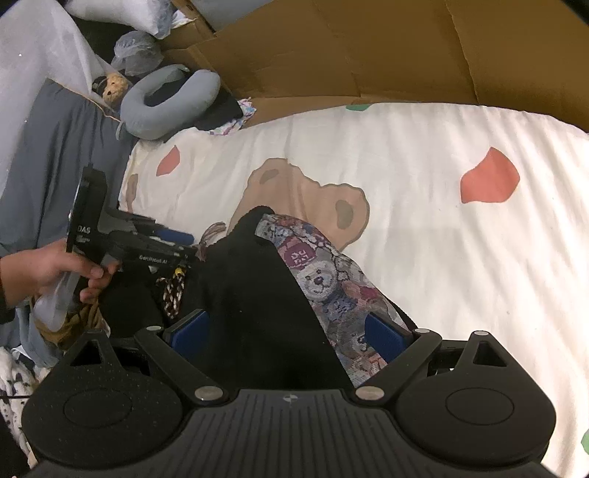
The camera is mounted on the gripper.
1. I want to know how far pixel (370, 318) is from the camera. Report lengths in centimeters. Tell me briefly.
Approximately 12.9 centimeters.
2. Which has the larger distance to the camera, pixel (290, 54) or pixel (396, 168)? Answer in a sentence.
I think pixel (290, 54).
3. What's the range from the camera to pixel (356, 457), in centimeters? Tell me briefly.
3.8 centimeters.
